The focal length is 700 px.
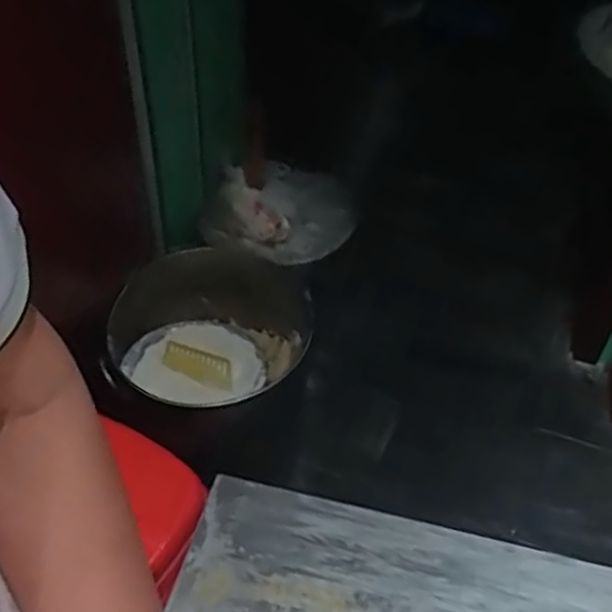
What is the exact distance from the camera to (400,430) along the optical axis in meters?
1.714

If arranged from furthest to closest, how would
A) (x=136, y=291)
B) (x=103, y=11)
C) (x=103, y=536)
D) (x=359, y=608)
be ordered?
1. (x=136, y=291)
2. (x=103, y=11)
3. (x=359, y=608)
4. (x=103, y=536)

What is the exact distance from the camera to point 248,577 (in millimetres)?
600

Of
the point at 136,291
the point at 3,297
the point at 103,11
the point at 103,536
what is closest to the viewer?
the point at 3,297

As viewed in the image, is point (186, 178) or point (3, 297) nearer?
point (3, 297)

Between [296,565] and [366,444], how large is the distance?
1.126 meters

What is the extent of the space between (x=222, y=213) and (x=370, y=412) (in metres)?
0.601

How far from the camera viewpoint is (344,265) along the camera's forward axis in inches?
65.00

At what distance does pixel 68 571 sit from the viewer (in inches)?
14.87

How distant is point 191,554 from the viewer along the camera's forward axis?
2.013 ft

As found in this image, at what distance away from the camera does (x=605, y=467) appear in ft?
5.358

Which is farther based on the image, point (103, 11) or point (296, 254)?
point (296, 254)

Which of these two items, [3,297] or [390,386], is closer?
[3,297]

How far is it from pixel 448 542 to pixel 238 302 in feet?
3.387

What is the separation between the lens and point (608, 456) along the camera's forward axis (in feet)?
5.405

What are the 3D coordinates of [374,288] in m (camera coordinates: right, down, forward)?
(0.165, -0.043, 1.687)

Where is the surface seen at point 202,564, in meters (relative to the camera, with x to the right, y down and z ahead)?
(-0.089, 0.224, 0.608)

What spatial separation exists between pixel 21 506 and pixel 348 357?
1.365 metres

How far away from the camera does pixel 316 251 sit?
1.656 metres

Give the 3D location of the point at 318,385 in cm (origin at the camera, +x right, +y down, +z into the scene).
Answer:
(3.0, 19.6, 173.2)

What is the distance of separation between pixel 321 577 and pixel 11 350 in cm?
35.0

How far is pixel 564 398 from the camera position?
69.08 inches

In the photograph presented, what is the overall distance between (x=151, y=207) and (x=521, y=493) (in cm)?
104.9
